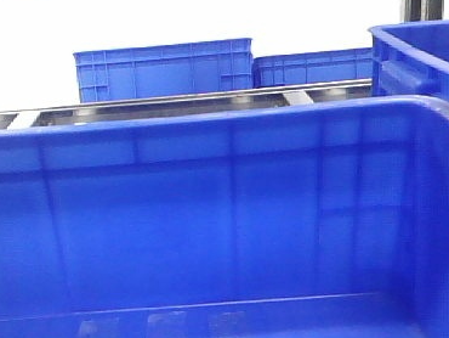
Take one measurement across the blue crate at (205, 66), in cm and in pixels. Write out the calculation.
Real span ≈ 43.2 cm
Edges: (77, 78), (251, 63)
Span in pixels = √((251 - 77)² + (78 - 63)²) = 175 px
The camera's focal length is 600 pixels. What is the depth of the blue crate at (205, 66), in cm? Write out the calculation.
Depth = focal length · real span / span in pixels = 600 · 43.2 / 175 = 148.1 cm
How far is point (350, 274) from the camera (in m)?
0.48
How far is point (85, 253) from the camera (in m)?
0.47
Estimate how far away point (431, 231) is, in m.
0.42
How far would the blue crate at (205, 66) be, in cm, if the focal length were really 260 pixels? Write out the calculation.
Depth = focal length · real span / span in pixels = 260 · 43.2 / 175 = 64.2 cm
